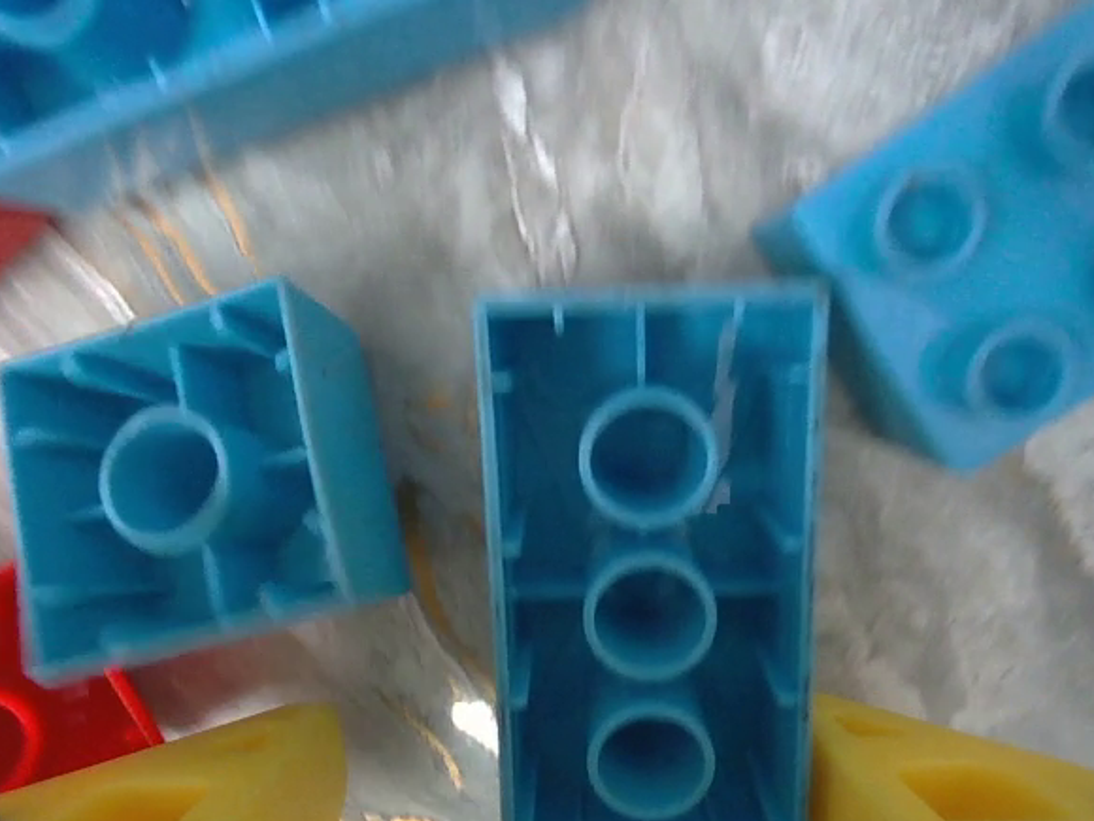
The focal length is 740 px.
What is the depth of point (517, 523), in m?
0.077
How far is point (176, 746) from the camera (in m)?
0.077
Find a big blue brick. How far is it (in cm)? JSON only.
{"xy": [979, 246], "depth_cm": 6.7}
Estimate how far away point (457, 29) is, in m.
0.073
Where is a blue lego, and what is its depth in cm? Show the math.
Location: (651, 429)
Edge pixels: (493, 594), (812, 594)
Size in pixels = 812 - 493 = 319 px
Actual size ≈ 3.0 cm
Depth = focal length · actual size / size in pixels = 740 · 3.0 / 319 = 7.0 cm
